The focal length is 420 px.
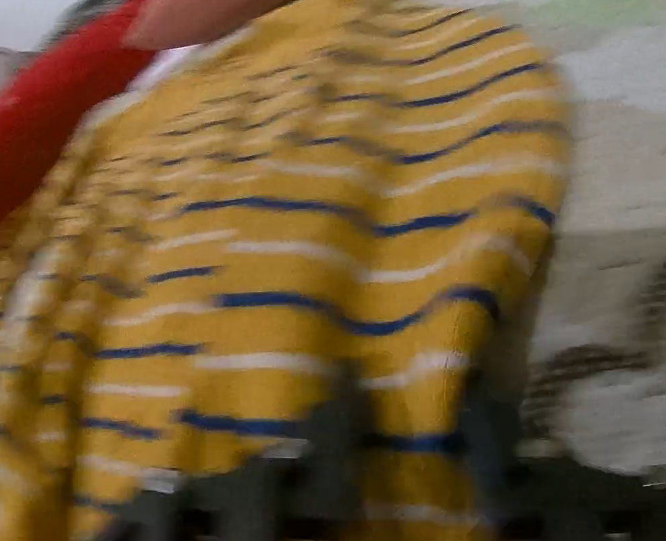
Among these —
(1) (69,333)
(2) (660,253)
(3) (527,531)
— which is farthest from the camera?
(1) (69,333)

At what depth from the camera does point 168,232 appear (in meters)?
0.231

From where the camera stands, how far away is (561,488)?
65 mm

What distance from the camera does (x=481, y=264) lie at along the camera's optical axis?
126mm

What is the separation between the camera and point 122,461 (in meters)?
0.155

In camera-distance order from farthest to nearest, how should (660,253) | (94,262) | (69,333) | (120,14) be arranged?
(120,14)
(94,262)
(69,333)
(660,253)

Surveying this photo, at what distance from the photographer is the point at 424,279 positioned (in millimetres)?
141

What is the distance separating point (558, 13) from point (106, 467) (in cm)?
37.9

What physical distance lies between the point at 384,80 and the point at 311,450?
20.7 cm

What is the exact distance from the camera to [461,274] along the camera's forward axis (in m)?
0.129

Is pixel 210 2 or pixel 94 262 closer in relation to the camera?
pixel 94 262

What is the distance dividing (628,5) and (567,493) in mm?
301

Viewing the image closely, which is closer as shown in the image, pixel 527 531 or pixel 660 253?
pixel 527 531

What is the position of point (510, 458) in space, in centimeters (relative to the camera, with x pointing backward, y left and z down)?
(-7.7, -3.7, 4.1)

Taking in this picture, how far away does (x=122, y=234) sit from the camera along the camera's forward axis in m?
0.270

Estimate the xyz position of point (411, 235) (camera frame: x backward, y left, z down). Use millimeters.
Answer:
(-157, -30, -13)

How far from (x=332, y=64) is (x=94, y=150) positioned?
374 millimetres

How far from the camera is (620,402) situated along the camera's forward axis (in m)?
0.092

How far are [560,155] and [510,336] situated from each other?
8.2 centimetres

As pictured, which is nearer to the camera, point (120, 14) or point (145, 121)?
point (145, 121)

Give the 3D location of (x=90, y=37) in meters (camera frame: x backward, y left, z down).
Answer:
(-0.678, 0.550, -0.482)

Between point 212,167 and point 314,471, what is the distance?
0.692ft

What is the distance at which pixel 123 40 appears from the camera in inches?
28.64
